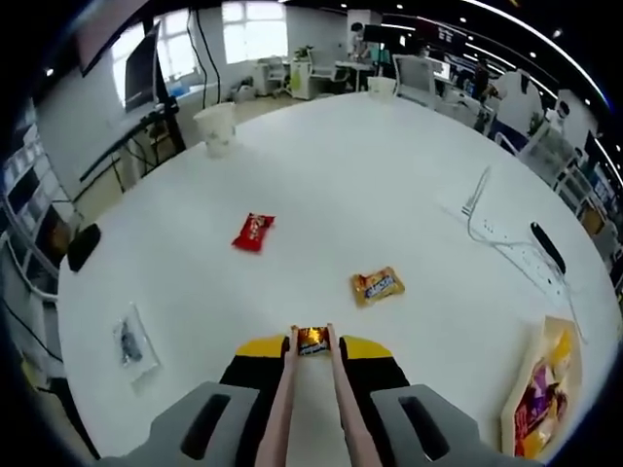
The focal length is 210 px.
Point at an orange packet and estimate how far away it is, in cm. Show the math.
Pixel: (378, 286)
Endpoints: (374, 272), (381, 299)
Span in the image = sqrt((381 - 374)^2 + (299 - 272)^2) = 28 px
Actual span: about 2.3 cm
Depth = focal length * actual span / span in the image = 210 * 2.3 / 28 = 17.2 cm
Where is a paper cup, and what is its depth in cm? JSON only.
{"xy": [216, 128], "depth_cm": 27.4}
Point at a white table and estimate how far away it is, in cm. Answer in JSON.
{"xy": [389, 175], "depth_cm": 26.9}
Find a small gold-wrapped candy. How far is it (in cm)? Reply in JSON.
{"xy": [312, 340], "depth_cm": 12.6}
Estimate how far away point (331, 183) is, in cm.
25.4
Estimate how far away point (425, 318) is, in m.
0.15
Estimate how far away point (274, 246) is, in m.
0.20
